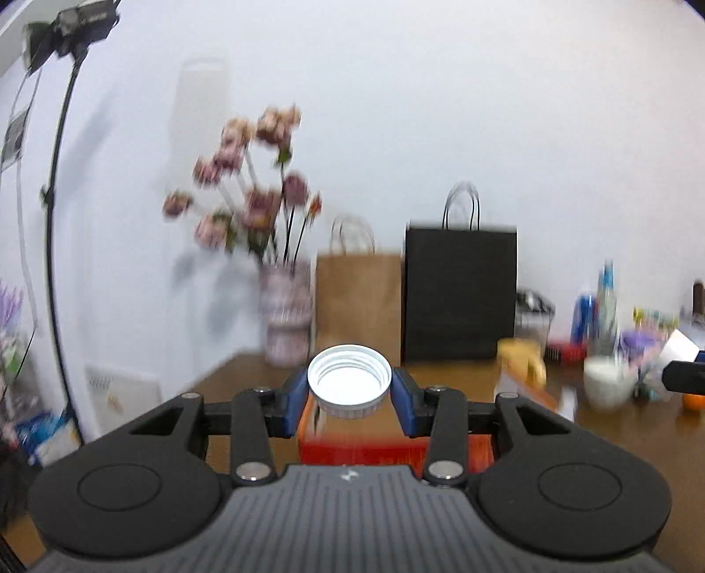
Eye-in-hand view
Q1. Please report the distance between the lens and the spot at 255,62.
A1. ~77.9 cm

Q2. Point to a red cardboard box.
A2. 361,445

Q3. Find the brown paper bag and give the pixel.
A3. 359,300

Q4. What's the camera's distance to the black paper bag?
A4. ~69.7 cm

